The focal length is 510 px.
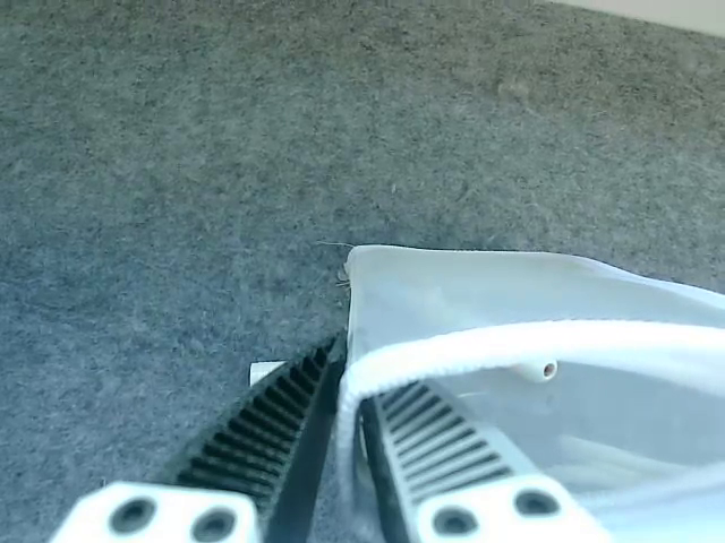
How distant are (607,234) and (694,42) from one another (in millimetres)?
185

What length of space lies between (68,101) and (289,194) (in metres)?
0.130

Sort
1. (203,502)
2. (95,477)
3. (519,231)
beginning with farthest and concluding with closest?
1. (519,231)
2. (95,477)
3. (203,502)

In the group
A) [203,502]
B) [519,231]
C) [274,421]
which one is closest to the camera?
[203,502]

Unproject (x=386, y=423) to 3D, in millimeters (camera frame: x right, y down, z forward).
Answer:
(5, 31, 102)

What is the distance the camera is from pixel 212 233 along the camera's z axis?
26.8 centimetres

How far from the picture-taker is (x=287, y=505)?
0.288 ft

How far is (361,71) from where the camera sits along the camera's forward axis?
0.316 meters

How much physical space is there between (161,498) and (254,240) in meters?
0.202

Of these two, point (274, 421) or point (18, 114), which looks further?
point (18, 114)

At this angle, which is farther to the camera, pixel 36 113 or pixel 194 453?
pixel 36 113

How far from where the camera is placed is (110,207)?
26.4cm

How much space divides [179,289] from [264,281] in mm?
42

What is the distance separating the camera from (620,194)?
12.51 inches

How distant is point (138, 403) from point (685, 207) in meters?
0.333

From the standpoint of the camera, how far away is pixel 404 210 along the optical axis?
289 mm

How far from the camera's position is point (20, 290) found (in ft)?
0.804

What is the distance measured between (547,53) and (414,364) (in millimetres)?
311

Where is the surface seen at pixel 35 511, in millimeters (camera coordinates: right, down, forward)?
(-140, 105, 219)

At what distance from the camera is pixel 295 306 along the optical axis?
10.33 inches

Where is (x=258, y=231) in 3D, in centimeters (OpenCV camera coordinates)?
(-5.5, -1.9, 27.2)

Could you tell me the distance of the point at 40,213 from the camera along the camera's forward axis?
0.846 ft
